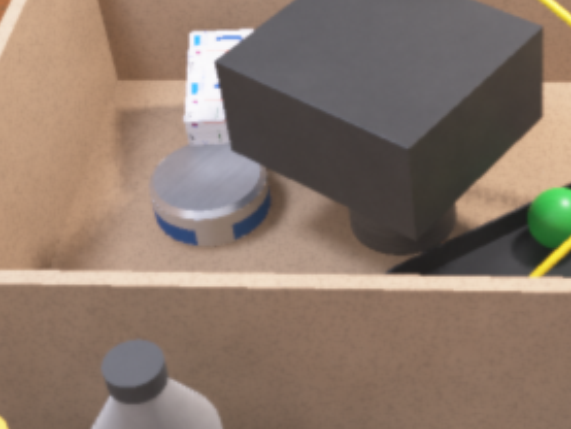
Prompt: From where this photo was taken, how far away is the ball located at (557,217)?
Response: 925 millimeters

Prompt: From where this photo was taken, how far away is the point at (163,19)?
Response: 1108 millimeters

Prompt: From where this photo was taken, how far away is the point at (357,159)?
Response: 850 millimeters

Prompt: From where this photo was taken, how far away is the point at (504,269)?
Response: 946 millimeters

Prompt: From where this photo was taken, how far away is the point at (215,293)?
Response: 739 millimeters

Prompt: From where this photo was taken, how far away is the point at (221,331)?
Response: 759 millimeters

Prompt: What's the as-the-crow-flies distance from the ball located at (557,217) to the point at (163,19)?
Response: 368 millimeters

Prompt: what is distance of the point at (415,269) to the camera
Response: 943 millimeters

